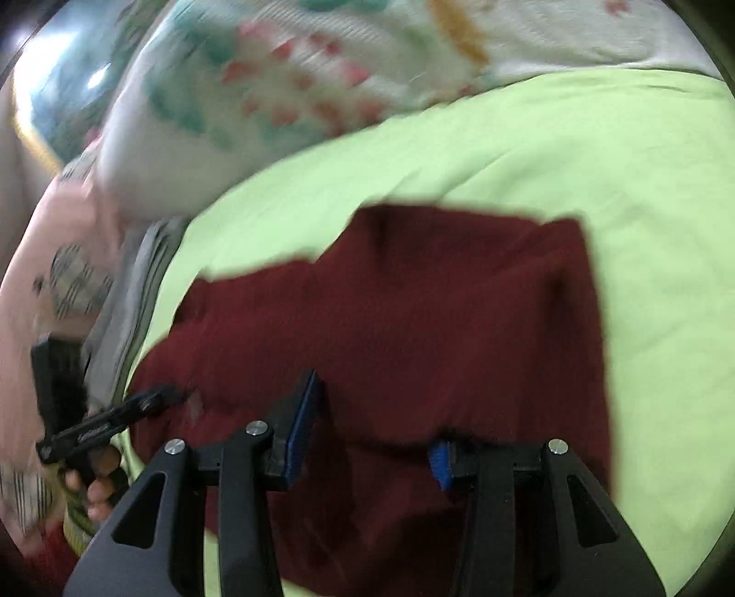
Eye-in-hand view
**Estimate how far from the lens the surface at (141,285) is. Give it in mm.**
459 millimetres

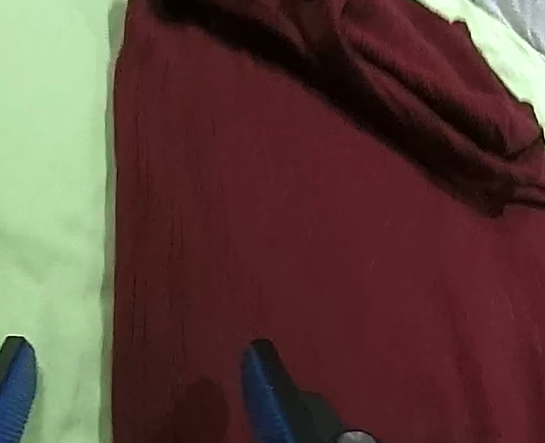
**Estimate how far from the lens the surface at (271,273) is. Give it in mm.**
188 millimetres

